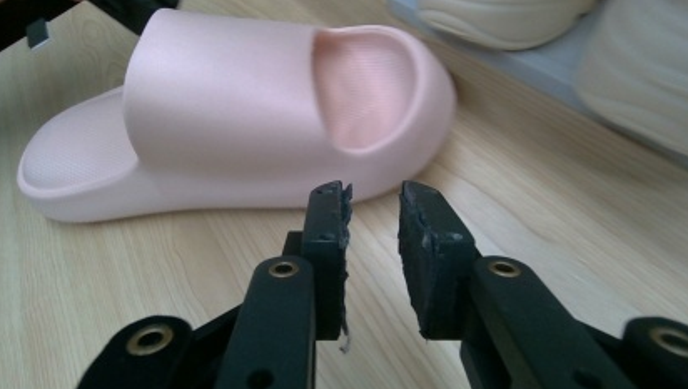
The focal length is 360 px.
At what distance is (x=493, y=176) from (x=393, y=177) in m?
0.05

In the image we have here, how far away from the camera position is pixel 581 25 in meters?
0.18

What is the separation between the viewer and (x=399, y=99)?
0.540 ft

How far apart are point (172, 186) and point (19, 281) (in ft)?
0.39

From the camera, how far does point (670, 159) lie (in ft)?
0.50

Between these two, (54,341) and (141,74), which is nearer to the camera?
(141,74)

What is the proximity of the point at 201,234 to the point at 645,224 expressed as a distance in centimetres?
20.4

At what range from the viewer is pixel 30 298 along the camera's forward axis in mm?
203

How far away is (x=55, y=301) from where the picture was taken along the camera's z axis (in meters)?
0.20

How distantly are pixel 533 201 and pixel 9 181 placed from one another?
341 millimetres

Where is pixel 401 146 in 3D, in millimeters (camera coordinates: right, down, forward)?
(25, -21, 158)

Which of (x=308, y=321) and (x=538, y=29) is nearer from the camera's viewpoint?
(x=308, y=321)

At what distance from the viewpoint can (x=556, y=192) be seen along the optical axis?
6.26 inches

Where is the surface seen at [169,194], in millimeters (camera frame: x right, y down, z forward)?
(-92, 0, 191)

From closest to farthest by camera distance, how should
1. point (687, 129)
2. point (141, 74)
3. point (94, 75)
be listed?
point (687, 129) < point (141, 74) < point (94, 75)

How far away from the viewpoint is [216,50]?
158 mm

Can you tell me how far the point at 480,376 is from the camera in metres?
0.07

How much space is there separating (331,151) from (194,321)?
10.4 cm

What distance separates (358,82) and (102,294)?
6.85 inches

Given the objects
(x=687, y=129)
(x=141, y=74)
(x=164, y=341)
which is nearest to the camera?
(x=164, y=341)

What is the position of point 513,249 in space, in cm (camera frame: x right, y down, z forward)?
(7.1, 2.3, 15.2)

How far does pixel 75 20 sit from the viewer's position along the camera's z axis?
0.36 meters
